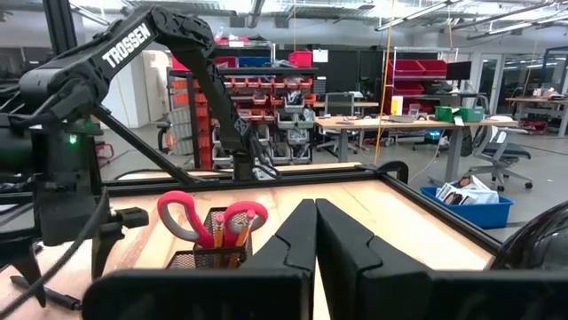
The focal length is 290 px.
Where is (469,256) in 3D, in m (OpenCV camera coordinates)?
(0.285, 0.147, 0.439)

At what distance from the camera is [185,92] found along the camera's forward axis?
248.3 centimetres

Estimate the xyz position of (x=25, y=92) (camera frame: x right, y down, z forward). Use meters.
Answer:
(-0.281, -0.074, 0.309)

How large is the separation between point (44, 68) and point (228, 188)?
44.2cm

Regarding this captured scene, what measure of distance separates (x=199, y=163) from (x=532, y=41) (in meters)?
5.721

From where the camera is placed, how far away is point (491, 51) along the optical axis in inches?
190.37

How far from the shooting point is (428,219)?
22.14 inches

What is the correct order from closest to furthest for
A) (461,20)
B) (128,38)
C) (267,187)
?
(128,38) < (267,187) < (461,20)

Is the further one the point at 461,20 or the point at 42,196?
the point at 461,20

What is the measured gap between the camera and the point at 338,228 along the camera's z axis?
7.7 cm

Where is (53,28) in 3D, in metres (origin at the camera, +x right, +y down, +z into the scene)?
(-0.455, -0.262, 0.562)

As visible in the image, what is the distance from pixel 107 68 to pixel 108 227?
202 mm

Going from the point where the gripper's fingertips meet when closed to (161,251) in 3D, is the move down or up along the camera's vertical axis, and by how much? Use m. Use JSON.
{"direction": "down", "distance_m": 0.123}

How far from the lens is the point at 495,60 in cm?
468.9

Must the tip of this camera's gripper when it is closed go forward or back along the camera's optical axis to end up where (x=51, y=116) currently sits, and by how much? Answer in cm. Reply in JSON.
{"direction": "forward", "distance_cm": 18.6}

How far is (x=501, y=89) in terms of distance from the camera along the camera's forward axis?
469.4 cm

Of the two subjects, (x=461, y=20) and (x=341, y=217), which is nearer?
(x=341, y=217)

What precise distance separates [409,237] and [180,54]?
0.525 metres

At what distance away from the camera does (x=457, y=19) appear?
4.776 metres

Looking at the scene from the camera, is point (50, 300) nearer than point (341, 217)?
No

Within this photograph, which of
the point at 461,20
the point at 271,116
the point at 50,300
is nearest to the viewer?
the point at 50,300

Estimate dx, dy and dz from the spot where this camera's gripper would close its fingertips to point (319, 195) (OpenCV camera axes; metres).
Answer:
(0.072, 0.061, 0.569)

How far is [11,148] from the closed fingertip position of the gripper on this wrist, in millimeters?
330

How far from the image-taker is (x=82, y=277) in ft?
1.276

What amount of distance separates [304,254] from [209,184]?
2.186ft

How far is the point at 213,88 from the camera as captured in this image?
23.23 inches

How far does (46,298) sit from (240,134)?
1.444 ft
